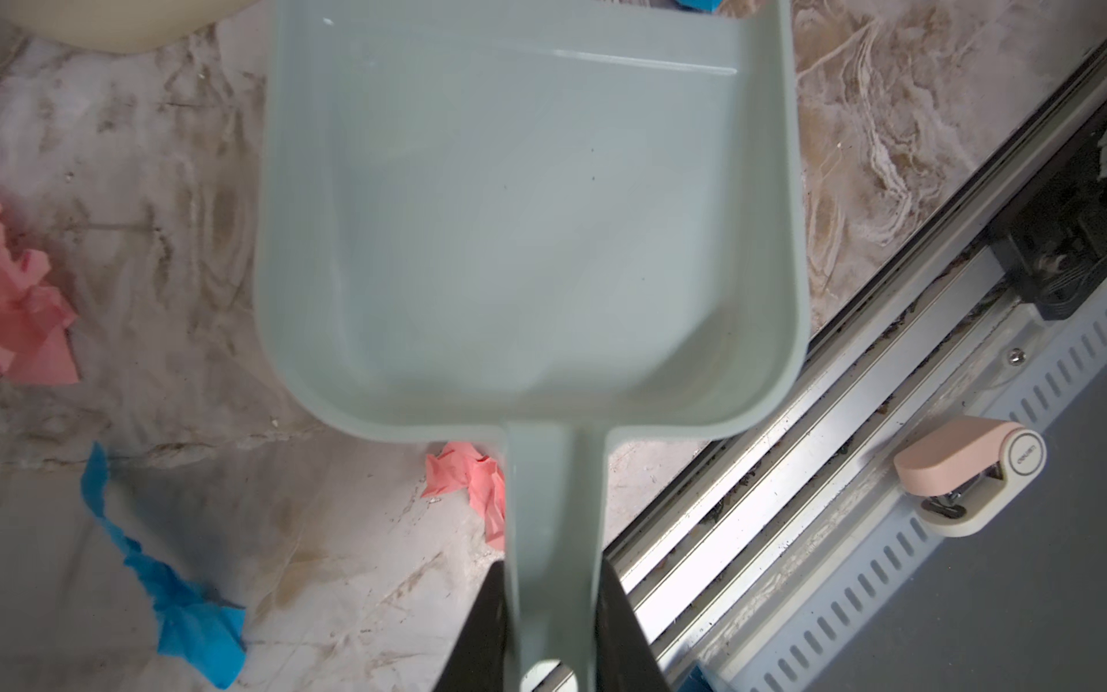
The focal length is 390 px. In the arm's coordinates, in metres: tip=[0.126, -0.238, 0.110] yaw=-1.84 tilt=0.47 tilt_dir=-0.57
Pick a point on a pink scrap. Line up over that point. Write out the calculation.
Pink scrap: pixel (473, 479)
Spot straight below the gripper: (542, 590)
Gap right in the image: about -0.018 m
Gap up in the image: about -0.002 m
Image right, in the arm's axes = (cos(yaw), sin(yaw)) = (cos(-1.84), sin(-1.84)) = (-0.266, -0.964)
Image up, in the arm's axes = (-sin(yaw), cos(yaw)) = (0.964, -0.266)
Move = gap right * image right + gap up * image up = -0.018 * (-0.266, -0.964) + (-0.002) * (0.964, -0.266) = (0.003, 0.018) m
Goal = tip + move = (0.126, -0.238) + (0.003, 0.018) = (0.129, -0.220) m
Distance to move = sqrt(0.003^2 + 0.018^2) = 0.018 m
Lined up before moving (within 0.02 m)? 0.018 < 0.02, so yes
